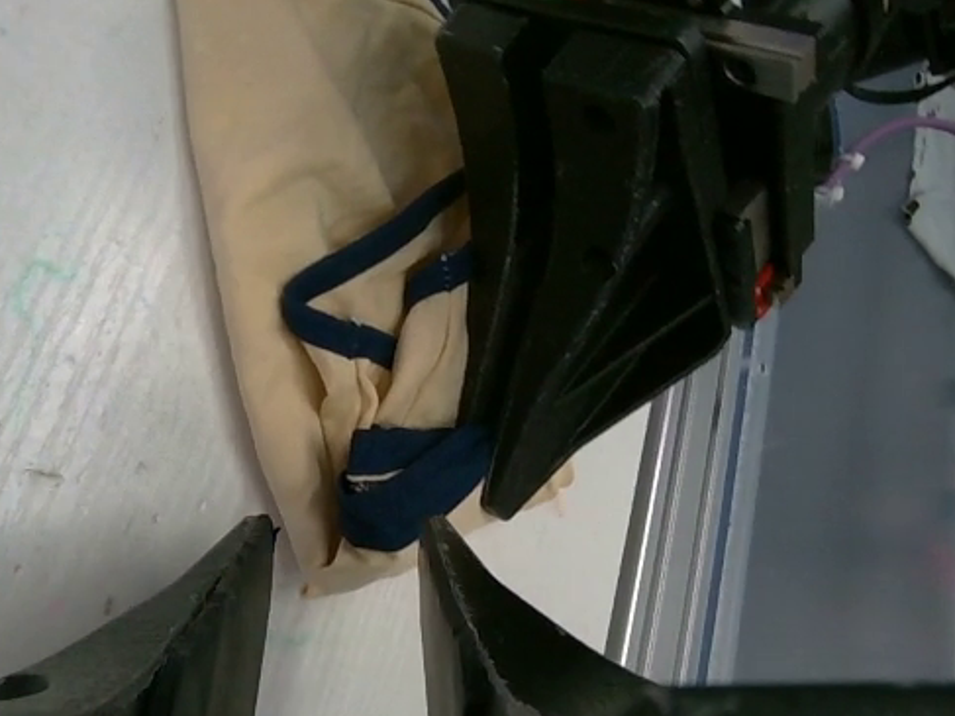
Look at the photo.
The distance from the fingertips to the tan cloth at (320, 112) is 10.4 centimetres.
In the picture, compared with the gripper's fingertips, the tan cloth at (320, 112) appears higher.
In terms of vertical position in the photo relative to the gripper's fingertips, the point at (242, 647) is further down.
